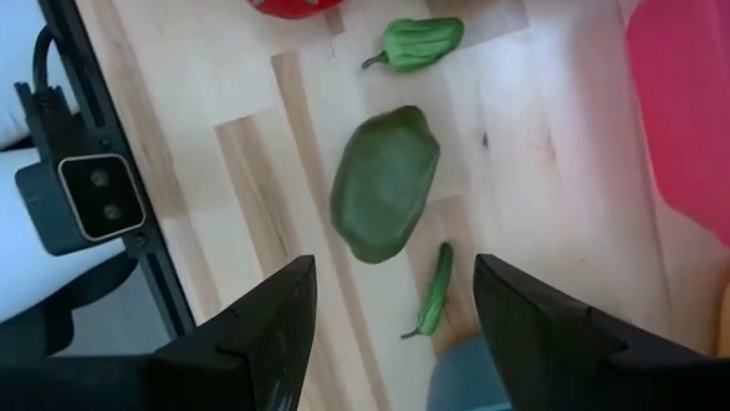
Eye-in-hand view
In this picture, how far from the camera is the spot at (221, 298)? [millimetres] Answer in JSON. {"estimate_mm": 250}
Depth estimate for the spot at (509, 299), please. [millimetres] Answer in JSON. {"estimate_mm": 85}
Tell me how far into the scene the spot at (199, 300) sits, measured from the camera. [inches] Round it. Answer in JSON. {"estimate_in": 10}
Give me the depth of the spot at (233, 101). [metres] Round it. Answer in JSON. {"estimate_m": 0.23}
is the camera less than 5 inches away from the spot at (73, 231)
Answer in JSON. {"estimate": false}
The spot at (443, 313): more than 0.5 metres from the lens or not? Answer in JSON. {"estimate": false}
